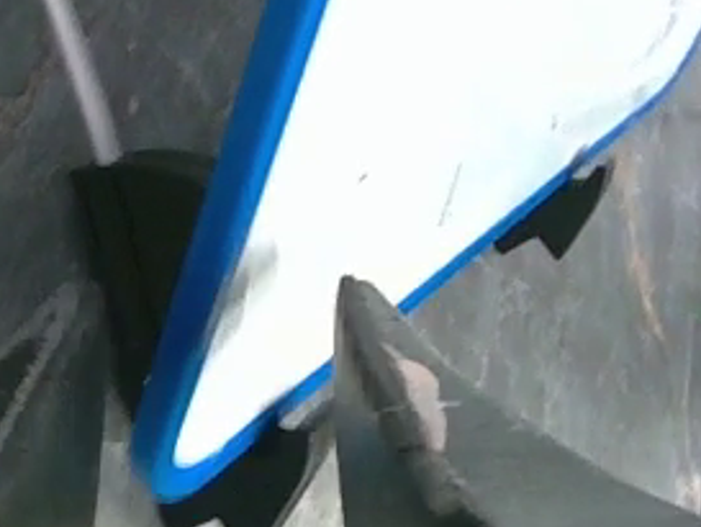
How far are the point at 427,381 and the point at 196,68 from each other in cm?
13.8

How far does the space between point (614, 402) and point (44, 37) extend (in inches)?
9.90

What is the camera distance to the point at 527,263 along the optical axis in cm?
34.4

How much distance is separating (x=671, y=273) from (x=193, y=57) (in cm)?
27.1

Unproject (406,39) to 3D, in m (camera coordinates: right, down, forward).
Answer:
(0.007, -0.030, 0.149)

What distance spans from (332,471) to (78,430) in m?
0.138

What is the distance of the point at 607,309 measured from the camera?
389 millimetres

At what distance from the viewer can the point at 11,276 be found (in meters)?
0.183

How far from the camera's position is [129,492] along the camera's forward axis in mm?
201

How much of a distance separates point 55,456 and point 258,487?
0.103 metres

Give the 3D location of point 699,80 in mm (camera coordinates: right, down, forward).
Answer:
(157, -84, 517)

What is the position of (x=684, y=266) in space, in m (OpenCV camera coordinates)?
(0.132, 0.000, 0.462)

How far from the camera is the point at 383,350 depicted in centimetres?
11.5

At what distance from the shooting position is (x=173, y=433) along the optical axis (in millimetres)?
160

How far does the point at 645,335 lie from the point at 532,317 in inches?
3.56

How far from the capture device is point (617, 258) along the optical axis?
1.326ft

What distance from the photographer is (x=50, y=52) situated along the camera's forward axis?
0.641 ft

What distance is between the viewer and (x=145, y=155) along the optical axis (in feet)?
0.649
